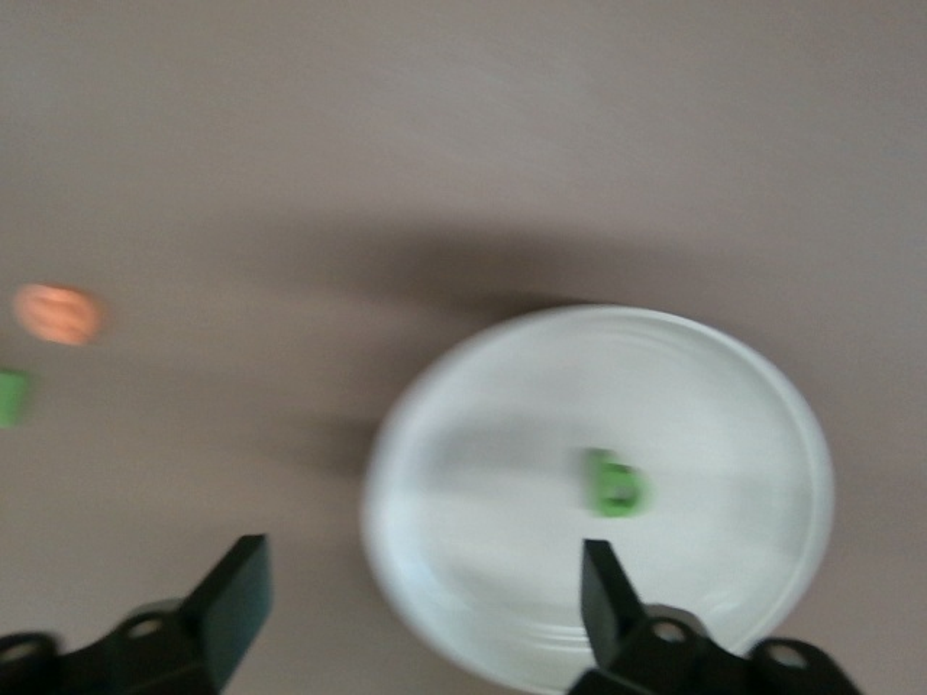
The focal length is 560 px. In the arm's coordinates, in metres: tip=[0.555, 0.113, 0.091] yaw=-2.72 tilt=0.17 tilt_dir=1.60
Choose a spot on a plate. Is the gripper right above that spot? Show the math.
Plate: at (695, 419)
Spot straight below the gripper: (454, 426)
Offset right in the image ≈ 0.108 m
Offset up in the image ≈ 0.003 m
Image right, in the arm's axes = (cos(yaw), sin(yaw)) = (cos(-2.72), sin(-2.72)) = (-0.912, -0.409)
Image up, in the arm's axes = (-sin(yaw), cos(yaw)) = (0.409, -0.912)
Move = offset right × image right + offset up × image up = 0.108 × (-0.912, -0.409) + 0.003 × (0.409, -0.912) = (-0.097, -0.047) m
Goal = tip + move = (0.555, 0.113) + (-0.097, -0.047) = (0.458, 0.066) m
Length of the move = √((-0.097)² + (-0.047)²) = 0.108 m
Lined up (within 0.02 m)? 0.108 ≥ 0.02, so no
